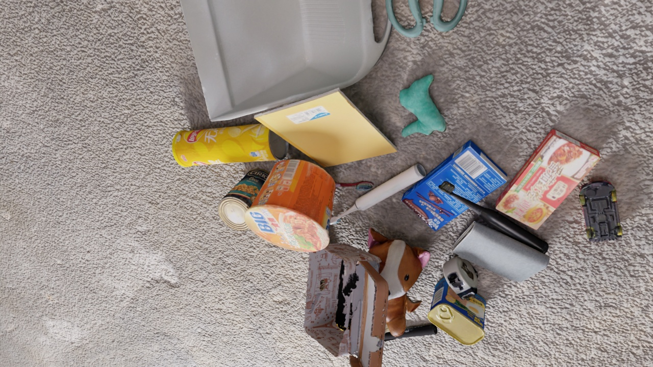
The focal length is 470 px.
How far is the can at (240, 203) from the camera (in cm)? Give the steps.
Opposite edges: (257, 168), (234, 229)
Physical span across the view ≈ 12.3 cm
Span in the image = √((257 − 234)² + (229 − 168)²) = 65 px
Depth = focal length × physical span / span in the image = 470 × 12.3 / 65 = 88.9 cm
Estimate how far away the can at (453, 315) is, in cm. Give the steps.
Opposite edges: (430, 308), (484, 334)
Physical span across the view ≈ 11.1 cm
Span in the image = √((484 − 430)² + (334 − 308)²) = 60 px
Depth = focal length × physical span / span in the image = 470 × 11.1 / 60 = 87.0 cm
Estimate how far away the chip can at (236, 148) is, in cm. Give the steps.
Opposite edges: (172, 151), (288, 142)
Physical span across the view ≈ 21.4 cm
Span in the image = √((288 − 172)² + (151 − 142)²) = 116 px
Depth = focal length × physical span / span in the image = 470 × 21.4 / 116 = 86.7 cm
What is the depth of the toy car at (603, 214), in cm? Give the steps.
Opposite edges: (595, 181), (605, 240)
Physical span across the view ≈ 9.1 cm
Span in the image = √((605 − 595)² + (240 − 181)²) = 60 px
Depth = focal length × physical span / span in the image = 470 × 9.1 / 60 = 71.3 cm
